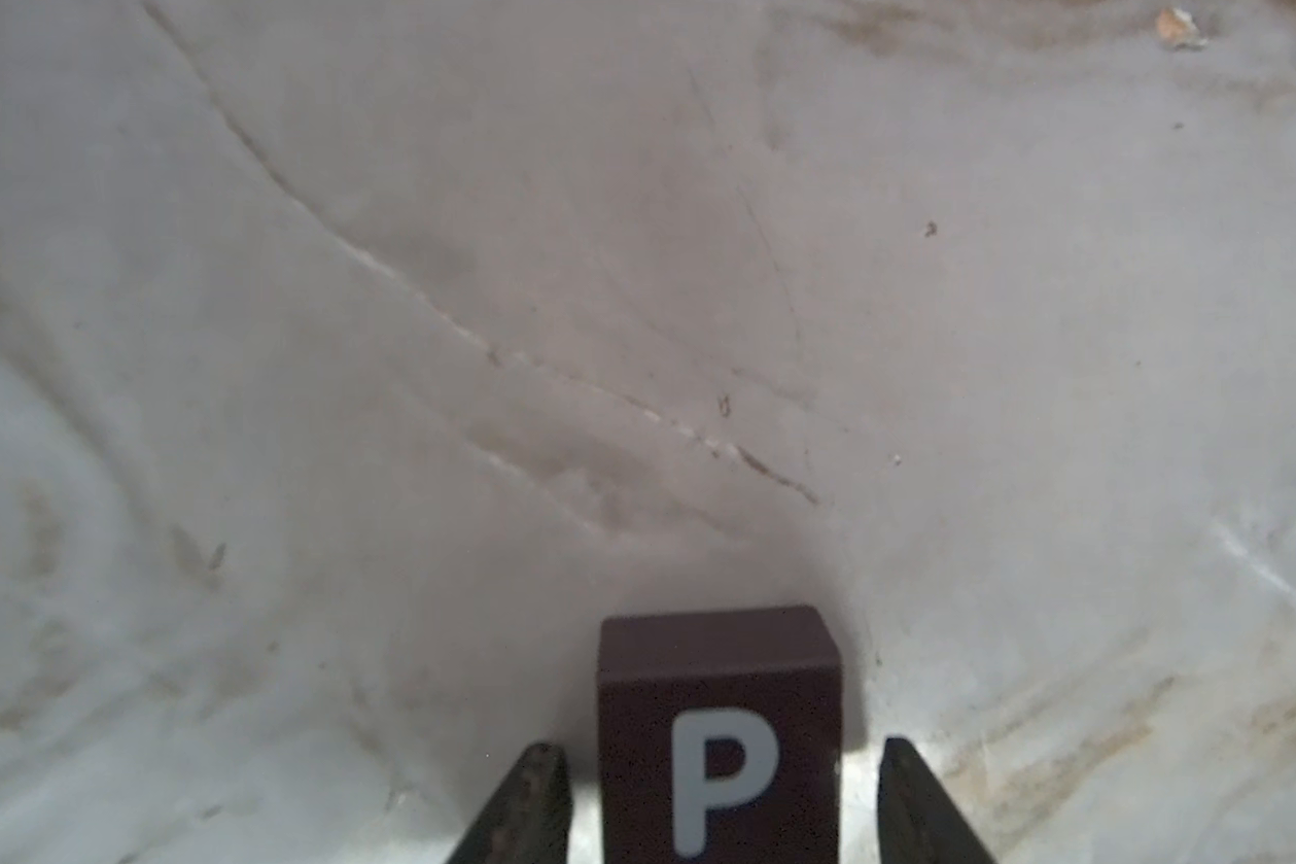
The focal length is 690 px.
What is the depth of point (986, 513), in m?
0.10
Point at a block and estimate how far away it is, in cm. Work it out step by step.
Pixel: (720, 687)
Edges: (599, 759), (840, 746)
Apparent span = √((840 - 599)² + (759 - 746)²) = 241 px
Actual span ≈ 2.8 cm
Distance = focal length × actual span / apparent span = 690 × 2.8 / 241 = 8.0 cm
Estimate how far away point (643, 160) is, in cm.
8.5
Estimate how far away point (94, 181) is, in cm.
7.8
